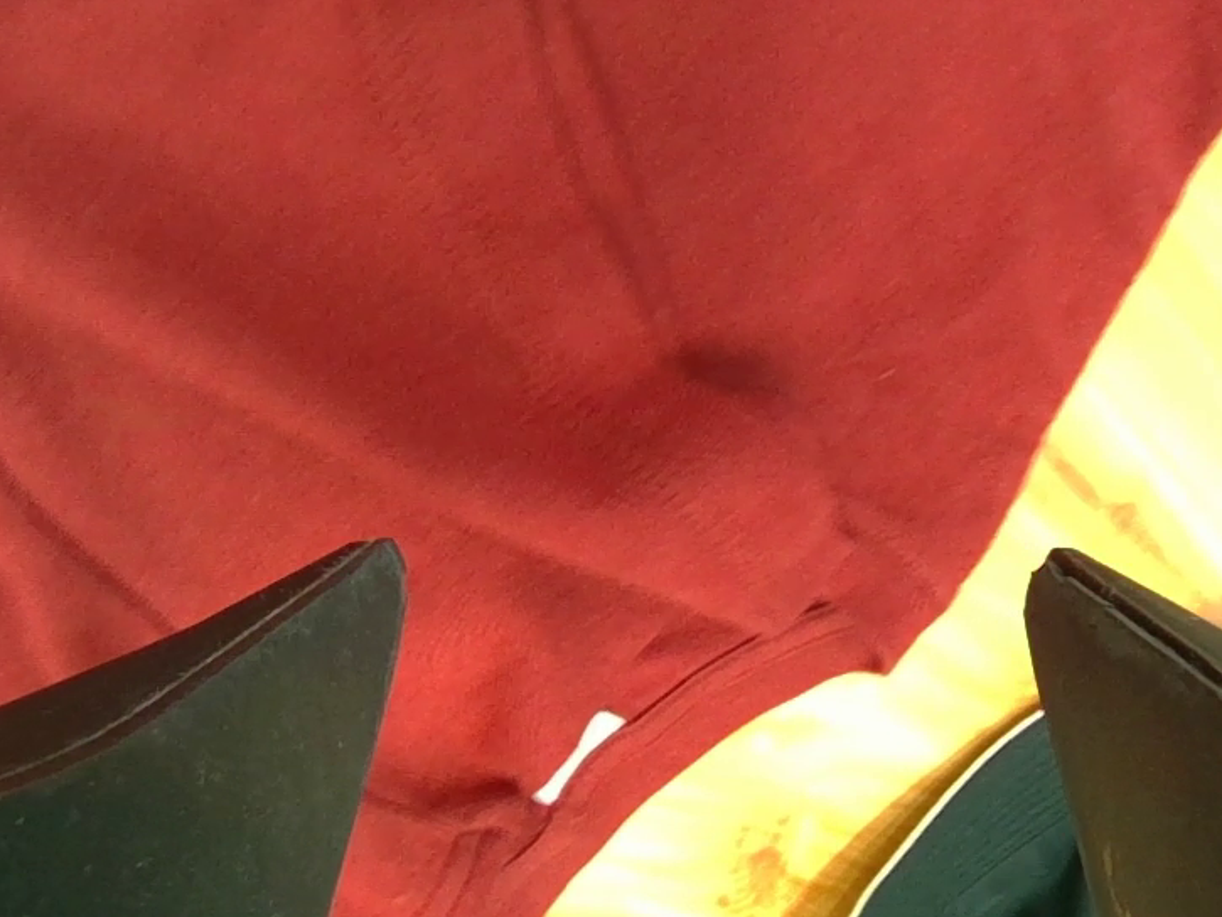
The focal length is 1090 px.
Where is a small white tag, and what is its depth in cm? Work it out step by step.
Position in the image: (604, 722)
Edge pixels: (537, 801), (613, 715)
Size in pixels = √((613 − 537)² + (801 − 715)²) = 115 px
Real size ≈ 2.9 cm
Depth = focal length × real size / size in pixels = 1090 × 2.9 / 115 = 27.5 cm
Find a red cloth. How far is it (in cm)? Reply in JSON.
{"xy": [514, 199], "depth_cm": 19.5}
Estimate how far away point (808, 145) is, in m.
0.21
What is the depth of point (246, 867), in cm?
10.2
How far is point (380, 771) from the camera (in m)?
0.24
